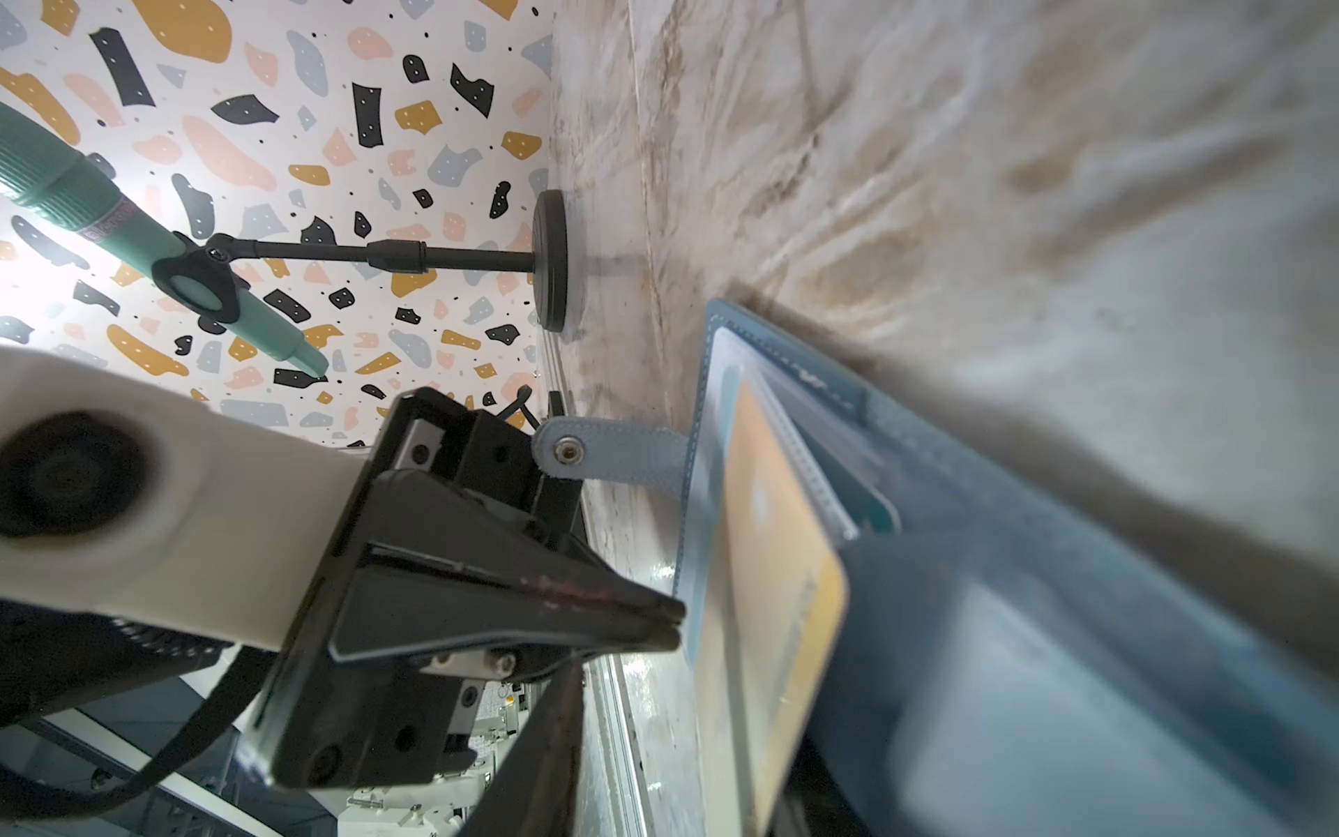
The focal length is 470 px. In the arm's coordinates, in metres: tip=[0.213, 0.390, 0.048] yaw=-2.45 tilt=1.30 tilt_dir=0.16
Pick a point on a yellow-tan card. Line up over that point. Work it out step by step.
Yellow-tan card: at (741, 704)
Spot straight below the gripper: (781, 658)
Offset right in the image ~ 0.018 m (measured parallel to the ground, though from here the point appears left of the landing spot)
Offset up in the image ~ 0.002 m
Image right, in the arm's axes = (cos(yaw), sin(yaw)) = (cos(-2.45), sin(-2.45)) = (-0.770, -0.638)
Image up, in the arm's axes = (-sin(yaw), cos(yaw)) = (0.638, -0.770)
Move = offset right * image right + offset up * image up = 0.018 * (-0.770, -0.638) + 0.002 * (0.638, -0.770) = (-0.013, -0.013) m
Target = tip + move = (0.213, 0.390) + (-0.013, -0.013) = (0.200, 0.377) m
Distance to move = sqrt((-0.013)**2 + (-0.013)**2) = 0.018 m
Lined up before the move (within 0.02 m)? 0.018 < 0.02, so yes
